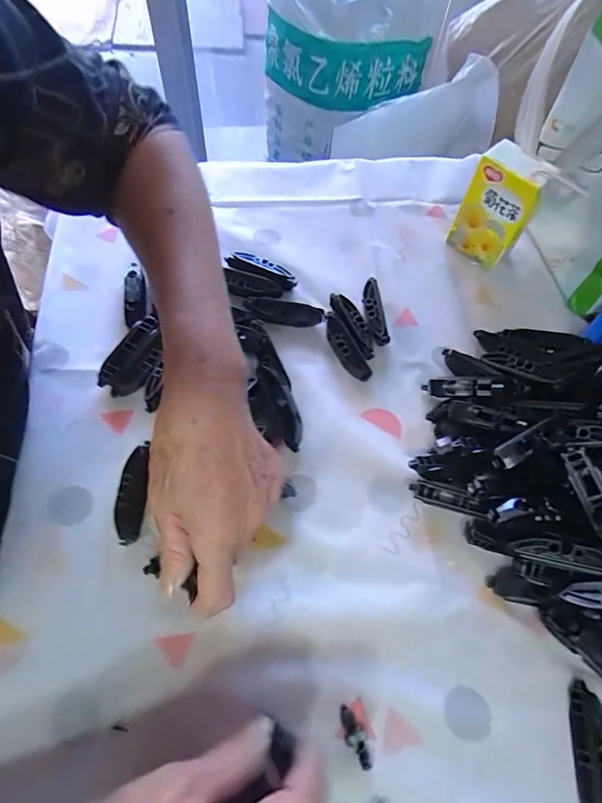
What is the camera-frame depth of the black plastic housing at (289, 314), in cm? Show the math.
Edges: (243, 305), (324, 317)
Physical size across the line of sight: about 8.2 cm
Apparent size = sqrt((324 - 243)^2 + (317 - 305)^2) = 82 px
Focal length: about 450 px
Distance = focal length * physical size / apparent size = 450 * 8.2 / 82 = 45.0 cm
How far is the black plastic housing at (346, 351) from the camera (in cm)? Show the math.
Edges: (327, 314), (367, 380)
Physical size across the line of sight: about 7.6 cm
Apparent size = sqrt((367 - 327)^2 + (380 - 314)^2) = 77 px
Distance = focal length * physical size / apparent size = 450 * 7.6 / 77 = 44.4 cm
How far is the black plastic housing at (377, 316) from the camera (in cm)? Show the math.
Edges: (368, 279), (382, 346)
Physical size across the line of sight: about 7.1 cm
Apparent size = sqrt((382 - 368)^2 + (346 - 279)^2) = 68 px
Distance = focal length * physical size / apparent size = 450 * 7.1 / 68 = 47.0 cm
